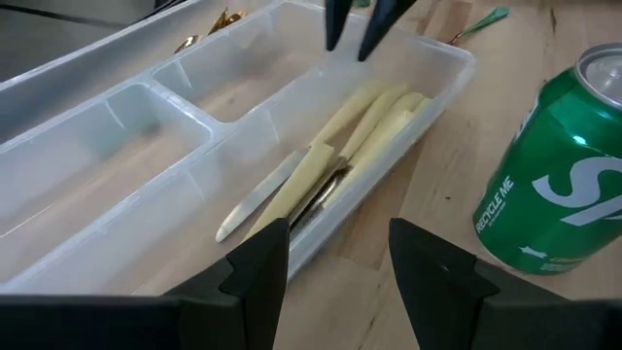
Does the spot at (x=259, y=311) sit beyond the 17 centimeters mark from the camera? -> no
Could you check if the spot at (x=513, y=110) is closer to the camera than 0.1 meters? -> no
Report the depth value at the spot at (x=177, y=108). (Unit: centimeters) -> about 25.6 centimeters
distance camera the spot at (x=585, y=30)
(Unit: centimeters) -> about 36.9 centimeters
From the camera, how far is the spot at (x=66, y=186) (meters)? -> about 0.274 meters
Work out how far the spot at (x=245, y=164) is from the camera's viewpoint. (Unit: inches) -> about 10.4 inches
